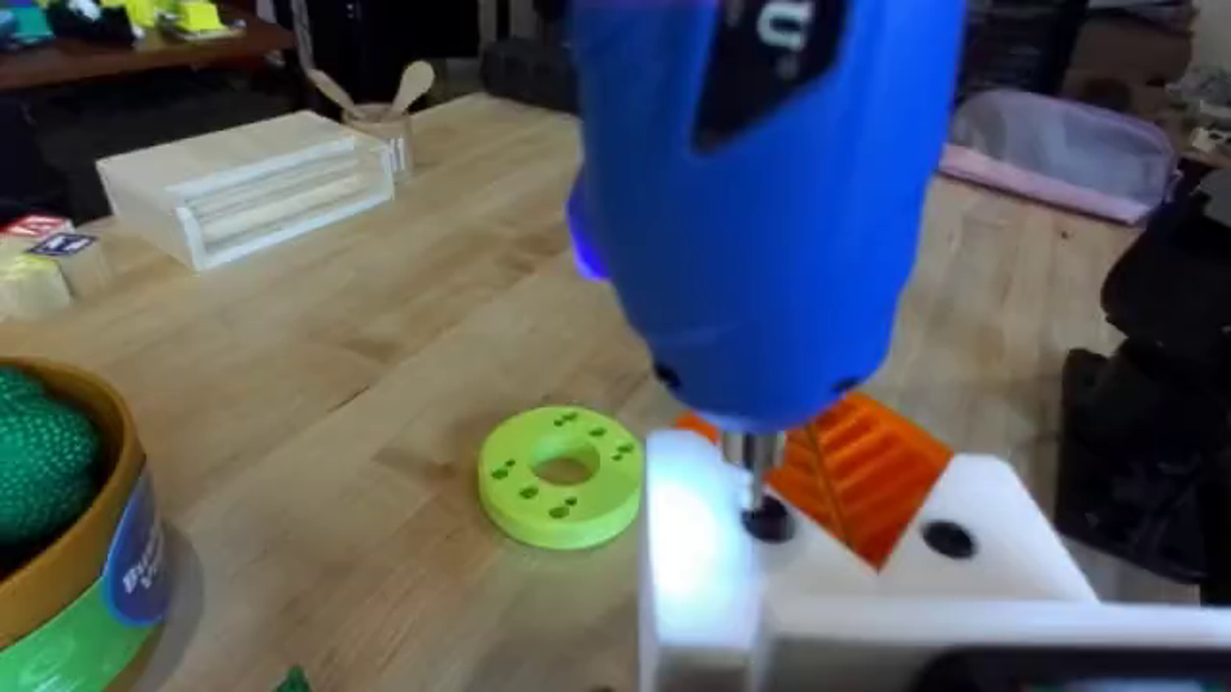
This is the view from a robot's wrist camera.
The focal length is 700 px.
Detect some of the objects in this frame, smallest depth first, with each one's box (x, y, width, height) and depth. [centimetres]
- blue electric screwdriver: [571, 0, 393, 511], 7.6 cm
- brown round container: [0, 358, 158, 332], 20.8 cm
- green textured ball: [0, 367, 100, 177], 25.2 cm
- lime green disc: [477, 406, 165, 144], 35.3 cm
- wooden letter block: [27, 233, 85, 65], 47.9 cm
- white wooden box: [98, 111, 296, 160], 52.3 cm
- wooden spoon: [306, 69, 61, 52], 62.0 cm
- wooden spoon: [383, 62, 52, 59], 64.1 cm
- brown round container: [342, 104, 72, 79], 65.3 cm

